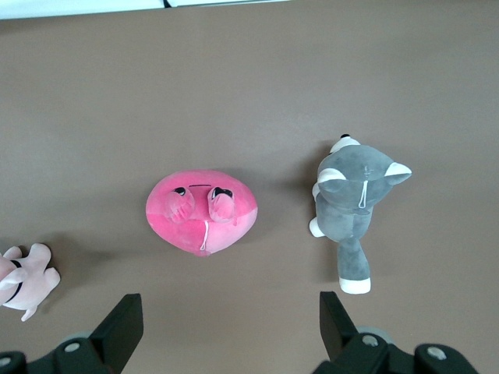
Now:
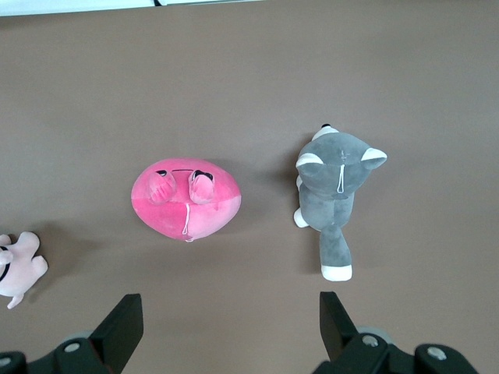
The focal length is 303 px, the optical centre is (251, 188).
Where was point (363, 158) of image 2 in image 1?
[387, 174]
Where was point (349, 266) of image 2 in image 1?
[368, 279]
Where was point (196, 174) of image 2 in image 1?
[217, 193]
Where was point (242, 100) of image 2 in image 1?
[256, 107]
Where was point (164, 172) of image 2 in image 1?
[183, 190]
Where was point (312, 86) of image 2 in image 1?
[329, 92]
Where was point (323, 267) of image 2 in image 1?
[342, 280]
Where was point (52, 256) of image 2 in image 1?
[64, 268]
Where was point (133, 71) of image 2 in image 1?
[143, 77]
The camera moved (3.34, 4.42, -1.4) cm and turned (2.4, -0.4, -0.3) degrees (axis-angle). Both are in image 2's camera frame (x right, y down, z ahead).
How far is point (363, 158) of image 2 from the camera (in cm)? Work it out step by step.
In image 1: (387, 174)
Lens distortion: small
Without the rotation = (387, 174) rotated by (-2.4, 0.4, 0.3) degrees = (389, 187)
Shift in y = 187 - 158 = 29 px
Pixels from centre = 187 - 188 = -1 px
Depth = (focal length × move down - pixels from centre × move ahead) / shift = (303 × 4.42 - (-1) × (-1.4)) / 29 = (1339.26 - 1.4) / 29 = 1337.86 / 29 = 46.1 cm
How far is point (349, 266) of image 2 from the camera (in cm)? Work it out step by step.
In image 1: (368, 279)
Lens distortion: small
Without the rotation = (368, 279) rotated by (-2.4, 0.4, 0.3) degrees = (372, 294)
Shift in y = 294 - 266 = 28 px
Pixels from centre = 294 - 188 = 106 px
Depth = (focal length × move down - pixels from centre × move ahead) / shift = (303 × 4.42 - 106 × (-1.4)) / 28 = (1339.26 - (-148.4)) / 28 = 1487.66 / 28 = 53.1 cm
